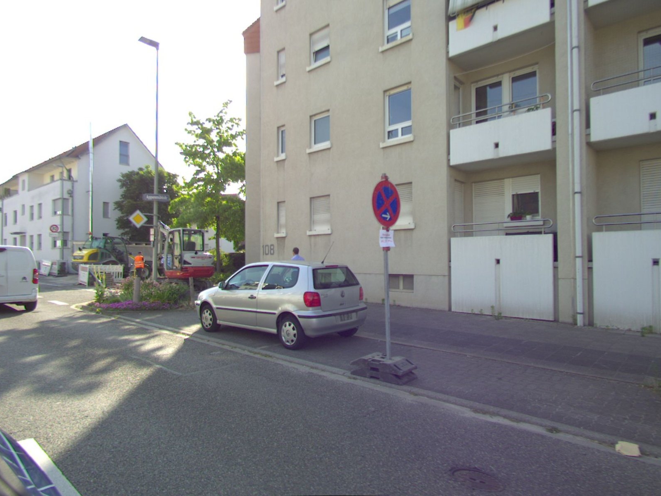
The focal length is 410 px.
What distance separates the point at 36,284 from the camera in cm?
1105

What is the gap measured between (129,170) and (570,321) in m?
39.9

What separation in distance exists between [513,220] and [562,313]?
9.17ft

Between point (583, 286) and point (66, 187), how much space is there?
38.8 m

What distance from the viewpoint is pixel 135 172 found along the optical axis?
39.7 meters

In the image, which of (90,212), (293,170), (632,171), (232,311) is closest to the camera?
(232,311)

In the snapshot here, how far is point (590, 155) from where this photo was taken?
28.8 feet

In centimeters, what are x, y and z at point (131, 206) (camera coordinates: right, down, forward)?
(-1665, -337, 3487)

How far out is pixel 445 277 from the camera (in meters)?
10.5

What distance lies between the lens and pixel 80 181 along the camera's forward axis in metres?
36.1

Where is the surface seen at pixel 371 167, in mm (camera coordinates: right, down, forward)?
(1232, -2339, 12217)

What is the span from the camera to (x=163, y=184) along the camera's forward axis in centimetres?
3670

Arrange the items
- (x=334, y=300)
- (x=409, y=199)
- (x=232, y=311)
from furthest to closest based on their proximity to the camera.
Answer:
(x=409, y=199) → (x=232, y=311) → (x=334, y=300)

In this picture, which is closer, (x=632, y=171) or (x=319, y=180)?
(x=632, y=171)

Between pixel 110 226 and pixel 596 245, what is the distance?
38.8 meters

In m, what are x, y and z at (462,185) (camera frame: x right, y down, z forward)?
(3.67, -1.68, 11.32)

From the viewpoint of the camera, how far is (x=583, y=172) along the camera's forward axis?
8430mm

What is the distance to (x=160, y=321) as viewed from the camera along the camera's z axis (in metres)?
10.7

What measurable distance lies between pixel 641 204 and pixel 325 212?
8472 millimetres

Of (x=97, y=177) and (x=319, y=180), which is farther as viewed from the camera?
(x=97, y=177)

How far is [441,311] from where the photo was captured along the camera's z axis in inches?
418

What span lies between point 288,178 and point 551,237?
28.9 feet
